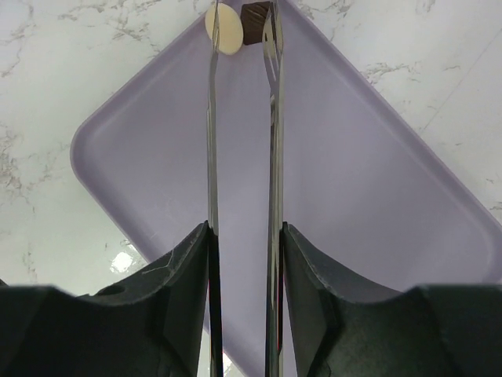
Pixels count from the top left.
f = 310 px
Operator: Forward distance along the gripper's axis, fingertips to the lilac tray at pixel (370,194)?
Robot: 72 mm
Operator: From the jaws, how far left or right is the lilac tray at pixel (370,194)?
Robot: right by 98 mm
